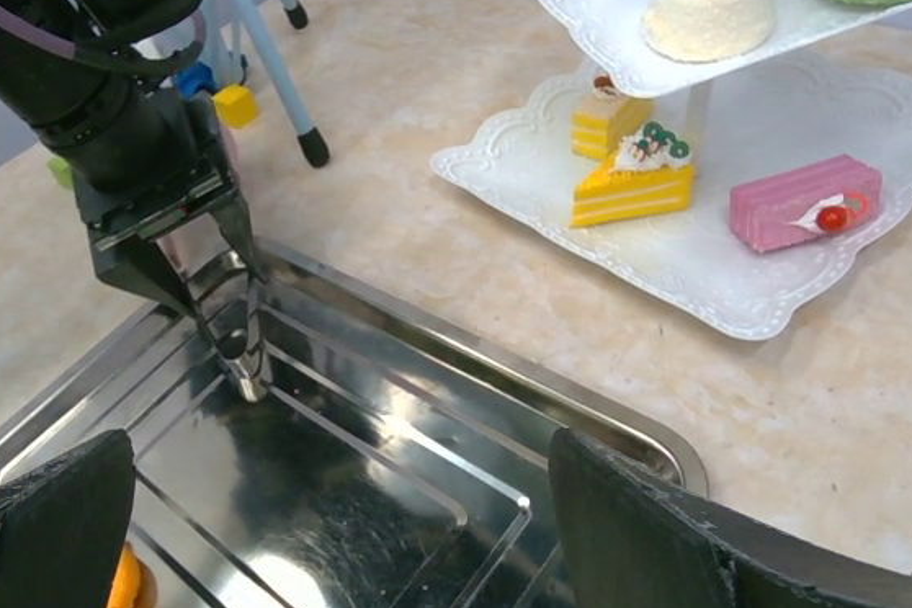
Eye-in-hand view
- What's the horizontal offset of the pink slice at 803,203 from the tool tip in this view? Roughly is fine. Say it as you would aloud.
- twenty-four centimetres right
- teleop check: sideways distance from claw to the yellow wedge at 633,187? Roughly is fine. Say it as you would aloud.
- seventeen centimetres right
- gripper pushed 39 centimetres where it points... still short of the pink slice at 803,203? Yes or no?
- no
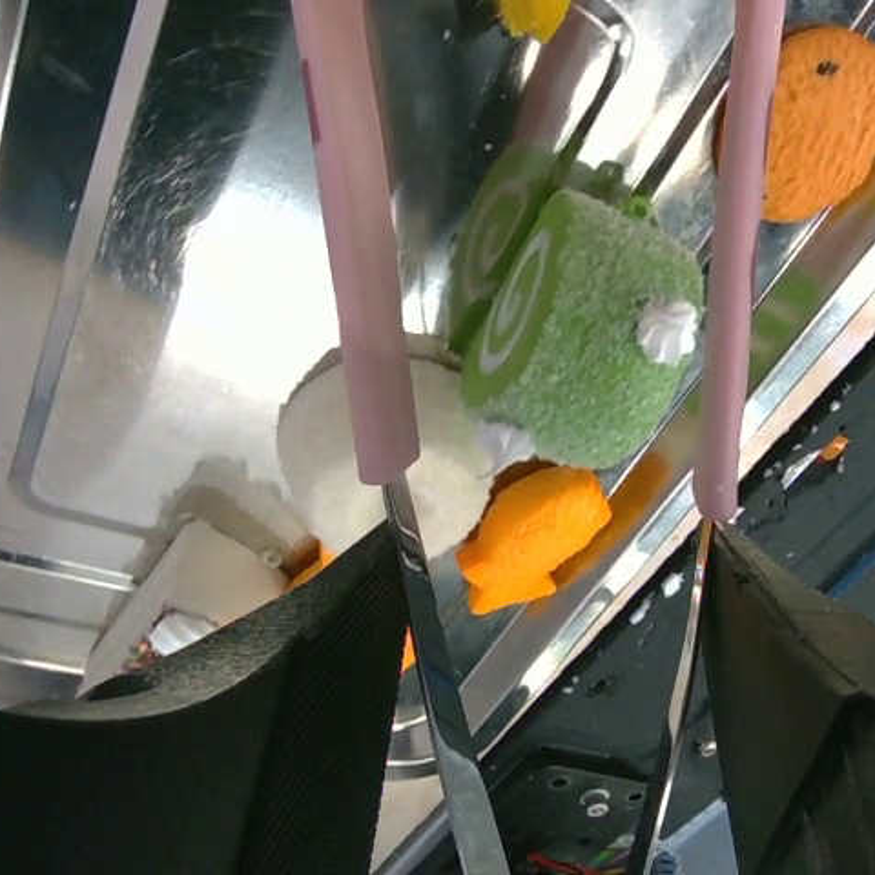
- What's the horizontal offset of the orange cookie at 832,119 from the tool tip in this view? Roughly is fine. Say it as you would aloud.
- six centimetres right
- gripper pushed 6 centimetres where it points... still short of the orange fish pastry at 529,533? Yes or no?
- no
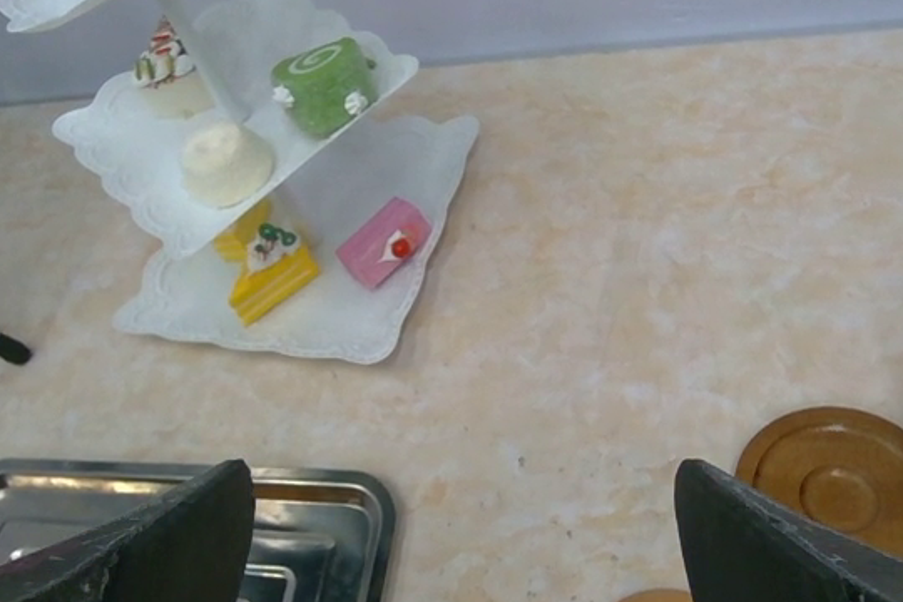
- What's the horizontal offset of the pink pastry at 382,244 from the tool tip in this view? Roughly is fine. Say it as you would aloud.
- seven centimetres left
- gripper pushed 80 centimetres where it points... still short of the pink pastry at 382,244? Yes or no?
- no
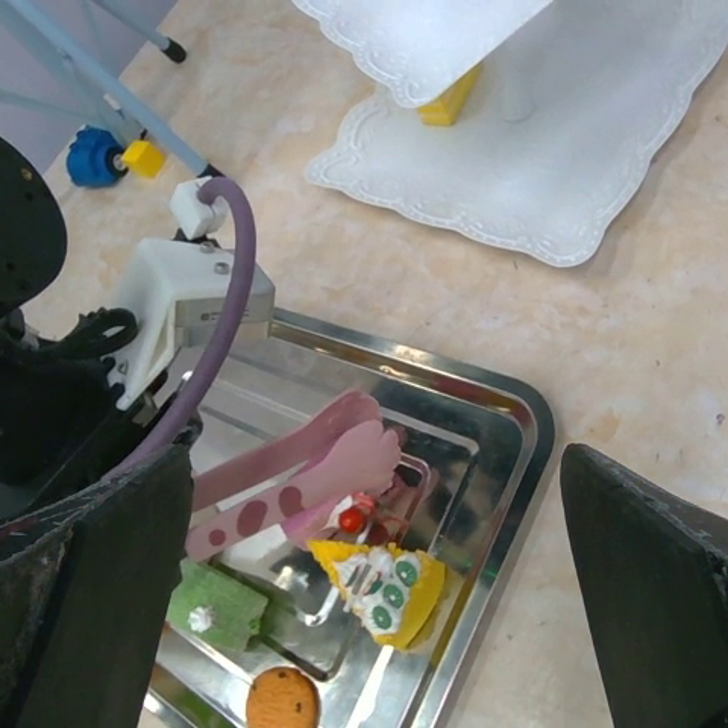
- gripper pushed 10 centimetres where it points... still short of the yellow cake wedge at 379,584? Yes or no?
- no
